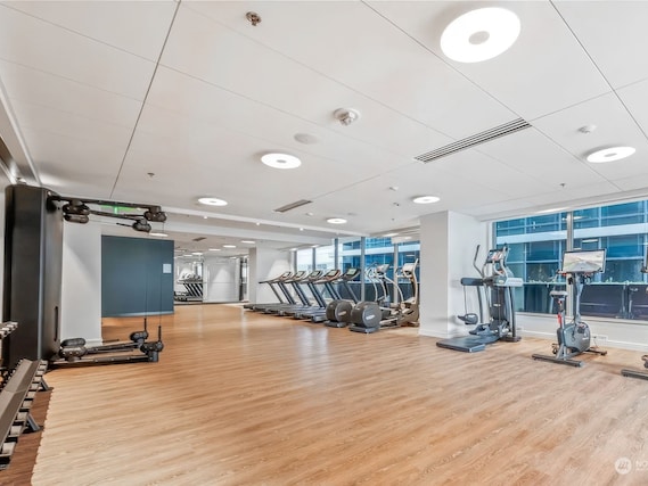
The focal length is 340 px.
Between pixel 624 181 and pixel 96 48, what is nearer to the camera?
pixel 96 48

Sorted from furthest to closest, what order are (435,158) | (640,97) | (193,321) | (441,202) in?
(193,321)
(441,202)
(435,158)
(640,97)

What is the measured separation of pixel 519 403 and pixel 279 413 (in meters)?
2.24

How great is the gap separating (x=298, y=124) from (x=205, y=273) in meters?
16.0

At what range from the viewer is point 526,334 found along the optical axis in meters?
7.00

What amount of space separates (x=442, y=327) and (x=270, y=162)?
195 inches

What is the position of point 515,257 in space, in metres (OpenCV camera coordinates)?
(4.43, 0.34, 7.76)

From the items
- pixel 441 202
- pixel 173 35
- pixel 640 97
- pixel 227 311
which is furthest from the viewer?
pixel 227 311

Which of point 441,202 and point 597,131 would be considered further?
point 441,202

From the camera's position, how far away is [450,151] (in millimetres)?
3814

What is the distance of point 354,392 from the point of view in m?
3.54

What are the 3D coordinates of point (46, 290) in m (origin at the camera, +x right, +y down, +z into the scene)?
(-3.49, 0.60, 4.43)

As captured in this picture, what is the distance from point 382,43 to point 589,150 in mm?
3041

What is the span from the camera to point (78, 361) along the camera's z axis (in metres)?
4.71

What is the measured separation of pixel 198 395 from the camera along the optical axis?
3510 mm

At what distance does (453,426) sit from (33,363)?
3766mm

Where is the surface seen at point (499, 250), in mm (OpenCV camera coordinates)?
(3344, 151, 6405)

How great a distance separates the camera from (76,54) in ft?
7.27

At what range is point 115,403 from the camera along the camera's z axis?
3327 millimetres

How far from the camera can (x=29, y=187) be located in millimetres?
4328

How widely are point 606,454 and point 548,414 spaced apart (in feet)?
2.16

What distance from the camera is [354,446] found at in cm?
239

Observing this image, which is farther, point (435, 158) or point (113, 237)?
point (113, 237)
